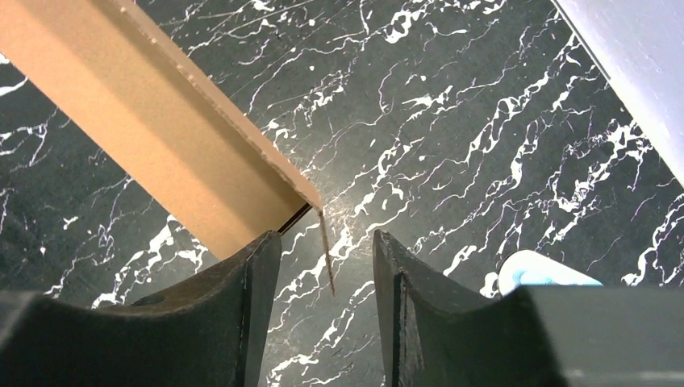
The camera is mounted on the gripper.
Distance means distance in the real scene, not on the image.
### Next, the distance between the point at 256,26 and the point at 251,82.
59 mm.

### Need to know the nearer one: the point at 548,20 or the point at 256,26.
The point at 256,26.

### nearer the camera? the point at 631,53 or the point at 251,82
The point at 251,82.

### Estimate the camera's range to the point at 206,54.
351 mm.

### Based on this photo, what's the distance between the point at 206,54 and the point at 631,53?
493 mm.

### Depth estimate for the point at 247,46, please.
359 mm.

